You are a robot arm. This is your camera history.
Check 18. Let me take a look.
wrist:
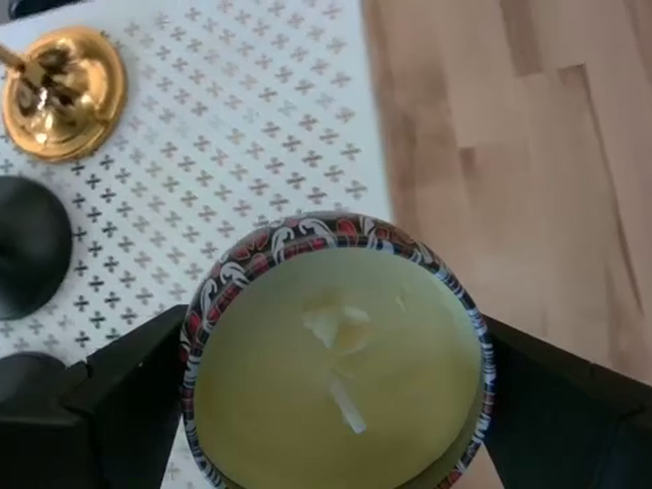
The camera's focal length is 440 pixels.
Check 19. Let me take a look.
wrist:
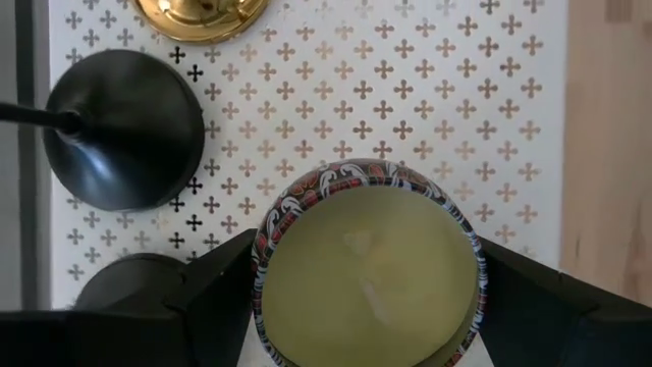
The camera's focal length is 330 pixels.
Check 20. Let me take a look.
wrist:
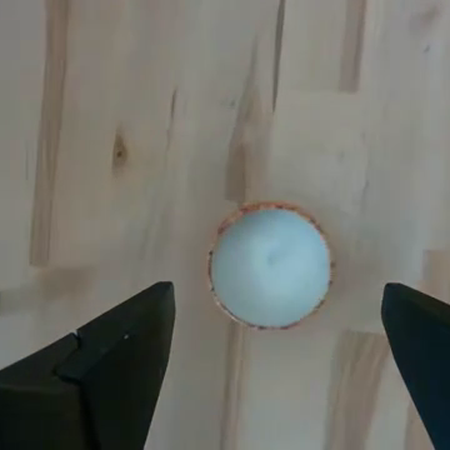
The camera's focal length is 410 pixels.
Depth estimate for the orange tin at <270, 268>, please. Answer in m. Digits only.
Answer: 0.247
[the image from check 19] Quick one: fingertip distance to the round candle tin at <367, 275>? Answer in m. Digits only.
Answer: 0.011
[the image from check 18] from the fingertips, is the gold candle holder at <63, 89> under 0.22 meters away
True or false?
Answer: true
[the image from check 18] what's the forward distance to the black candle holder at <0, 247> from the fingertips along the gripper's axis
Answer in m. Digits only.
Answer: 0.078
